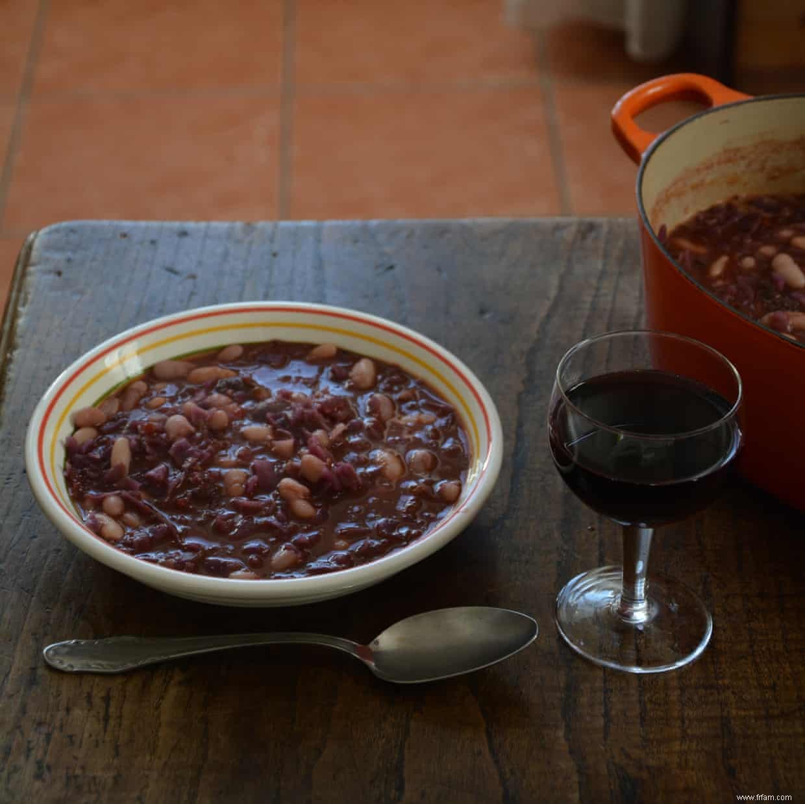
greater camera distance (the wine glass, point (482, 573)):
Point (482, 573)
the metal spoon camera range:
68.1 centimeters
direct distance the wine glass located at (643, 482)–the ceramic bowl located at (244, 330):
25.3 centimeters
the ceramic bowl located at (244, 330) depth estimate:
81.2 centimeters
point-to-point distance point (61, 406)–the metal spoon located at (384, 654):
18.8 centimeters
which farther point (218, 590) vs point (138, 298):
Point (138, 298)
point (61, 406) distance to camera:
75.1 centimeters
